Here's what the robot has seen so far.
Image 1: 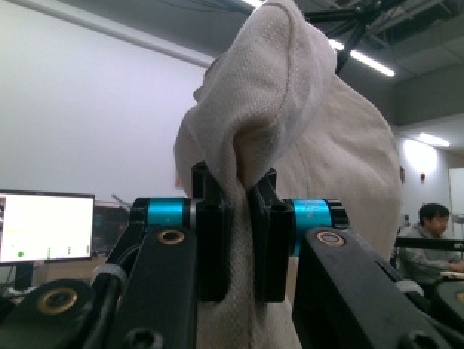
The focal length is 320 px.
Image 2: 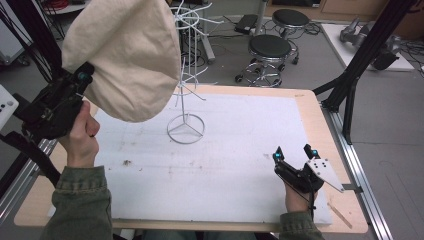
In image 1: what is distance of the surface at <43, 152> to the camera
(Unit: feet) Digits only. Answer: 9.1
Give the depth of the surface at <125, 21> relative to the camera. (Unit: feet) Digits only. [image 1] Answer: 10.9
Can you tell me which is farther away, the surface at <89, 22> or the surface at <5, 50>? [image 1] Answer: surface at <89, 22>
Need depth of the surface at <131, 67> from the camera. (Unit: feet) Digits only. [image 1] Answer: 11.0
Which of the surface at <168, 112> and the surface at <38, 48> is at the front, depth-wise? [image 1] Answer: surface at <38, 48>
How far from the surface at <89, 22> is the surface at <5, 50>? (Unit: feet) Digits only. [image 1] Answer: 2.7
